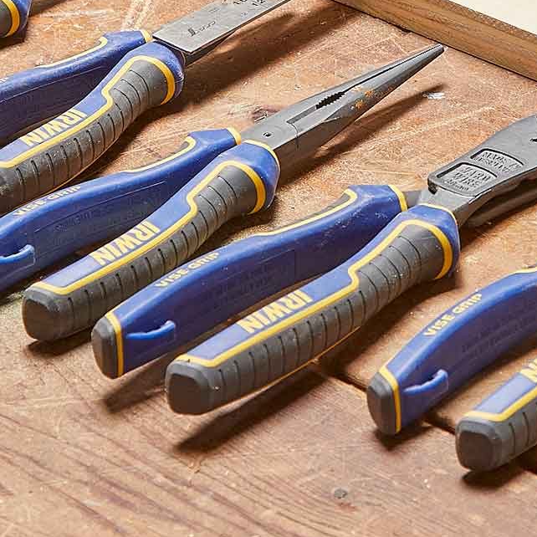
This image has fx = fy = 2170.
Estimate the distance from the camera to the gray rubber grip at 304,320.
69.6cm, roughly.

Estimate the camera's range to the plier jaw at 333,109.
The plier jaw at 333,109 sits about 79.9cm away.

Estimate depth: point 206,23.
Around 84.6cm.

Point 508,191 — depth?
About 78.1cm from the camera.

